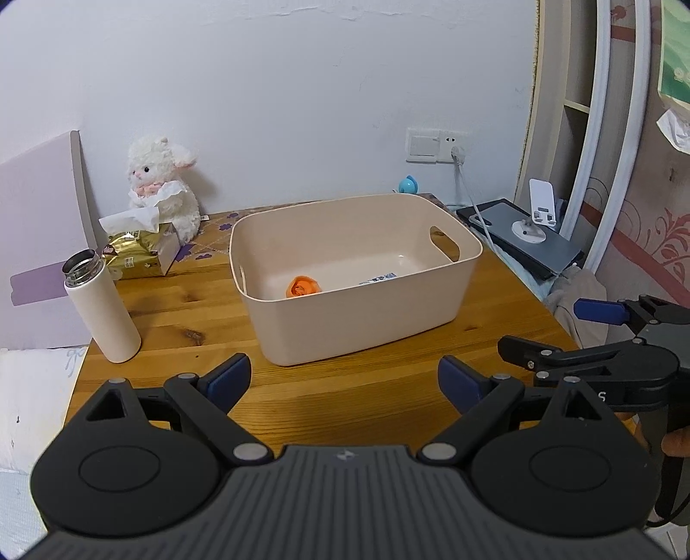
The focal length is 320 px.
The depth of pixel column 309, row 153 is 68.9 cm.
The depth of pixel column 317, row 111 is 63.2 cm.
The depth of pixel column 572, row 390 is 7.7 cm.
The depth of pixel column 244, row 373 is 12.9 cm.
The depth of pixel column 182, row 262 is 54.7 cm.
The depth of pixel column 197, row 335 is 40.7 cm.
